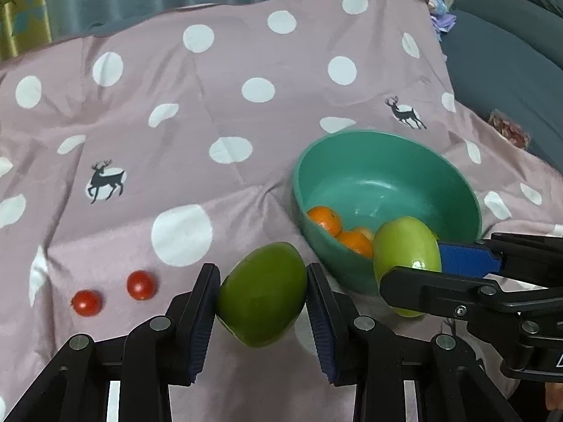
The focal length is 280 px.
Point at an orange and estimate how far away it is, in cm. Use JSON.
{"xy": [324, 216], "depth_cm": 27.7}
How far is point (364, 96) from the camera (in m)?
0.565
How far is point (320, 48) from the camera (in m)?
0.563
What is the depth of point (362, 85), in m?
0.566
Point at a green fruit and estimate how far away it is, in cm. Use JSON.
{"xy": [261, 298], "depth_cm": 9.5}
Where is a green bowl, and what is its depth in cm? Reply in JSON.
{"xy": [377, 177], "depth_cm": 35.0}
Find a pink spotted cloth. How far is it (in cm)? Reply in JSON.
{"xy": [203, 106], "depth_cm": 50.5}
